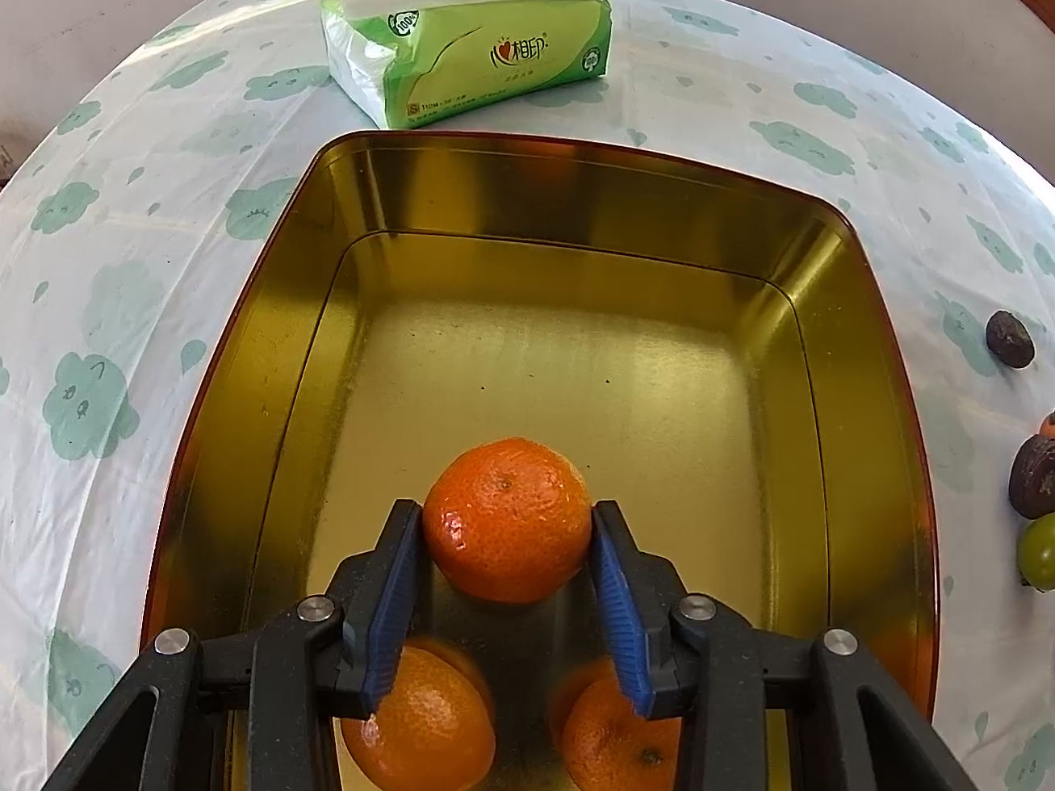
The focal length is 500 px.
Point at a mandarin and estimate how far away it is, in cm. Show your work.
Location: (508, 521)
Edge pixels: (423, 518), (590, 522)
Apparent size = sqrt((590 - 423)**2 + (522 - 518)**2) = 167 px
True size ~ 3.7 cm
Distance = focal length * true size / apparent size = 500 * 3.7 / 167 = 11.1 cm
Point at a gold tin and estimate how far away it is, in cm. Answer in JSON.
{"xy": [591, 186], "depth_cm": 15.0}
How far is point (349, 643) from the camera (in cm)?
7.0
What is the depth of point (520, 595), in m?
0.104
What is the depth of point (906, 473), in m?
0.099
